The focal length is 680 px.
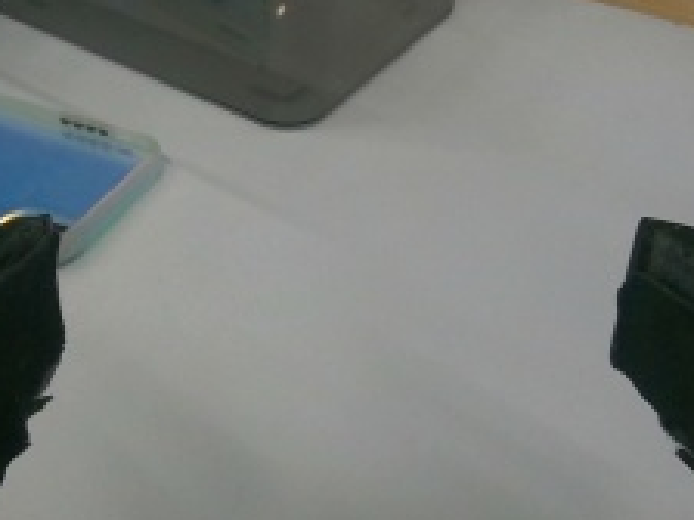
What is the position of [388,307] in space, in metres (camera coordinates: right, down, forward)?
(0.013, 0.015, 0.221)

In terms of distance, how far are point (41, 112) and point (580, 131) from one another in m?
0.234

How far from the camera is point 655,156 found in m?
0.291

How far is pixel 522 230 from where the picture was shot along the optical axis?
252 mm

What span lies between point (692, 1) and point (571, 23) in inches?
5.10

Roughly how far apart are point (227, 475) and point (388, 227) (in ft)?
0.354

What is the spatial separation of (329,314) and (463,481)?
0.064 meters

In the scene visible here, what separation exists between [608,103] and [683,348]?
25.9 centimetres

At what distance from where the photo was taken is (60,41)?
1.067 ft

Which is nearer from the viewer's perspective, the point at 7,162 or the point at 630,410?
the point at 630,410

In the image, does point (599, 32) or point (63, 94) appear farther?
point (599, 32)

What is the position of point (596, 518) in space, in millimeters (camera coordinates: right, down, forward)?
(61, 64, 180)

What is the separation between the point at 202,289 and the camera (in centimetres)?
22.0

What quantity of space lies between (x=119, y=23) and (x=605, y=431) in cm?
25.4

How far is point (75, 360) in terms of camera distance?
19.7 centimetres

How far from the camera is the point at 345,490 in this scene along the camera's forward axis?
0.178 metres

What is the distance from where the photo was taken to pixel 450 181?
0.881 ft

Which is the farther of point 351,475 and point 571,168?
point 571,168

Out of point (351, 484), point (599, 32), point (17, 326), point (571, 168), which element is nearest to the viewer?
point (17, 326)

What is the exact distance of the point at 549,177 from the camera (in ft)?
0.900

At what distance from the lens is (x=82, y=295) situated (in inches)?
8.40

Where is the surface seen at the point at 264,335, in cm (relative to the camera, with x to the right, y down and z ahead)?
(-2.6, 2.3, 20.9)

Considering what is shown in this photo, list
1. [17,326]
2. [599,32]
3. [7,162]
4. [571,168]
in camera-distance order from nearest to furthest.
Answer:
[17,326] → [7,162] → [571,168] → [599,32]
